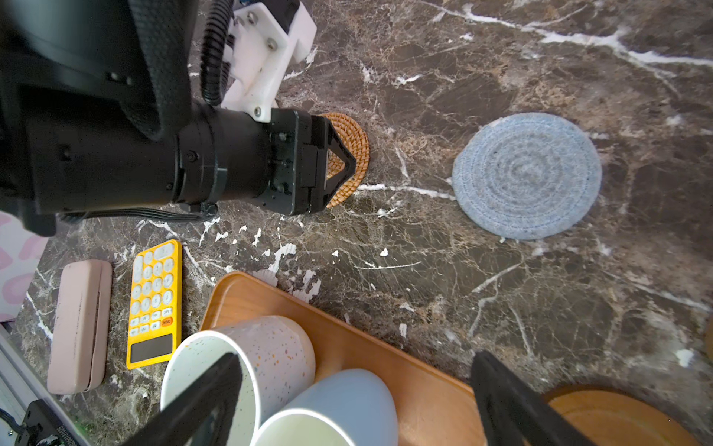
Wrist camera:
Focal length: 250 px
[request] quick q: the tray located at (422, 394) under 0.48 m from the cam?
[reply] yes
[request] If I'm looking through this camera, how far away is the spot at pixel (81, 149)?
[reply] 0.098 m
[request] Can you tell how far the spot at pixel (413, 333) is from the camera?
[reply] 0.227 m
